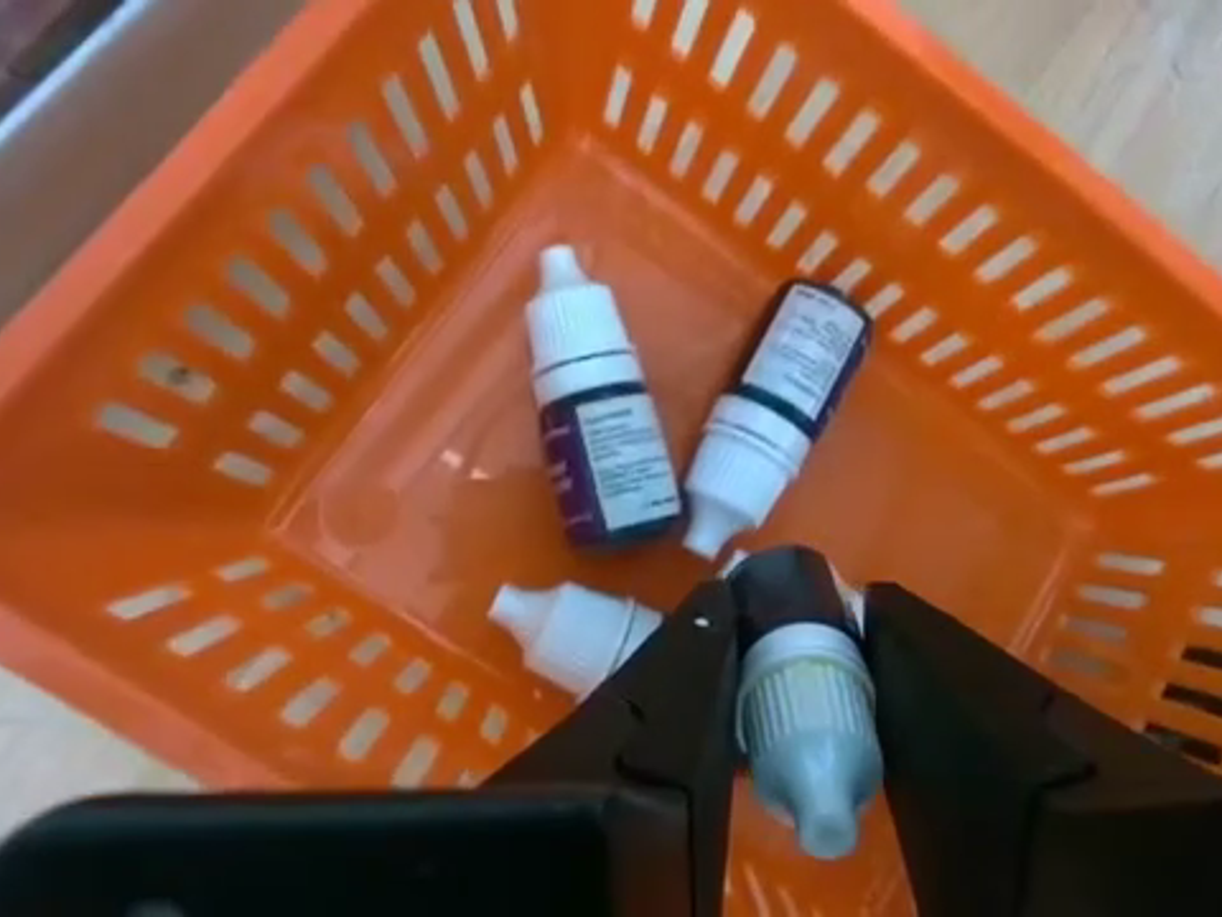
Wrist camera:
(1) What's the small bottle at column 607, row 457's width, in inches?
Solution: 0.7
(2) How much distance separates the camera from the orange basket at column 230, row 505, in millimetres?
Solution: 122
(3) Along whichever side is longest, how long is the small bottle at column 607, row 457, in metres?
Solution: 0.053
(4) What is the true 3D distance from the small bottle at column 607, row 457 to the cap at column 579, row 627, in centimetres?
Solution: 2.7
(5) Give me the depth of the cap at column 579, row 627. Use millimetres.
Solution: 129
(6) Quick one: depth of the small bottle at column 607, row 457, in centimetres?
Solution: 12.9
